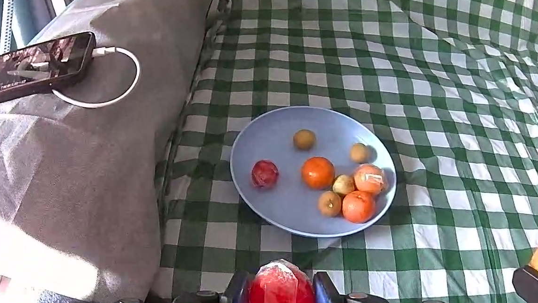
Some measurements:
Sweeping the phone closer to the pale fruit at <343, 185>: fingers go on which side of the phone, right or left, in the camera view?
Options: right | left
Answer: left
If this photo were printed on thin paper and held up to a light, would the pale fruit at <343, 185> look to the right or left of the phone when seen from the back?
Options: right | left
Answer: left
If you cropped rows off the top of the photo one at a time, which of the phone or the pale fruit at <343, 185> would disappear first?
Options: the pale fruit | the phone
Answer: the phone
